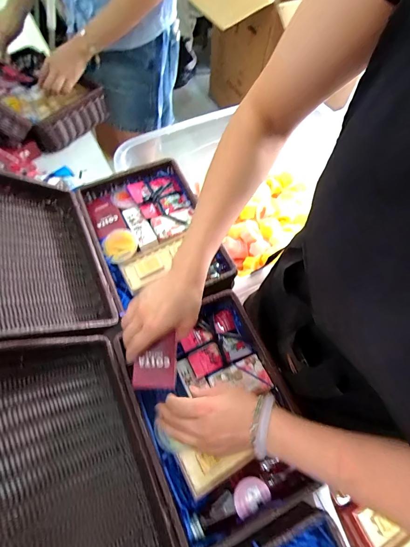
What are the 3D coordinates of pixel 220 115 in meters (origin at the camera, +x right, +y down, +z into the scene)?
(0.043, -0.447, 0.830)

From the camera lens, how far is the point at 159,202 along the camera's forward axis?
0.590 meters

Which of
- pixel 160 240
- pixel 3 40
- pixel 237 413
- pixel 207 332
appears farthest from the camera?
pixel 3 40

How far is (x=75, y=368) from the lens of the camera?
43.0 centimetres

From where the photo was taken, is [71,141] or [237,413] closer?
[237,413]

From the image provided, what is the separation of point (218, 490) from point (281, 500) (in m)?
0.082

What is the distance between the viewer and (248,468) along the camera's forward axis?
1.325 ft

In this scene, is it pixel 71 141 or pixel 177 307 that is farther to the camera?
pixel 71 141

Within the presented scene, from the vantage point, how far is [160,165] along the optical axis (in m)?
0.609

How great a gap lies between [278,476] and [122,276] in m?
0.392

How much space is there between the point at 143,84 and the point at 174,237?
0.510 meters

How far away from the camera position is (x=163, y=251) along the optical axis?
0.552 metres

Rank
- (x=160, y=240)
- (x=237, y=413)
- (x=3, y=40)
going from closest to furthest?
(x=237, y=413) < (x=160, y=240) < (x=3, y=40)

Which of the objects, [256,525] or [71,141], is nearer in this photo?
[256,525]

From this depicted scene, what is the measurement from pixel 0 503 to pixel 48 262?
1.077 feet

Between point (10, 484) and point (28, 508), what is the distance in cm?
3.1

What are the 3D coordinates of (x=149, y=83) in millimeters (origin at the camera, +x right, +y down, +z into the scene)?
(-151, -514, 792)

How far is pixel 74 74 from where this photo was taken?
68.3 cm

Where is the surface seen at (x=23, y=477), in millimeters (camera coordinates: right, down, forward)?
(-194, 219, 313)

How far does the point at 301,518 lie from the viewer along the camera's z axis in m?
0.366

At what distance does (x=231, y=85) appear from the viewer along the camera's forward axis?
172.4 cm

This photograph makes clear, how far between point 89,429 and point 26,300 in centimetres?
20.6

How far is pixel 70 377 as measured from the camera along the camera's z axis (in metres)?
0.417
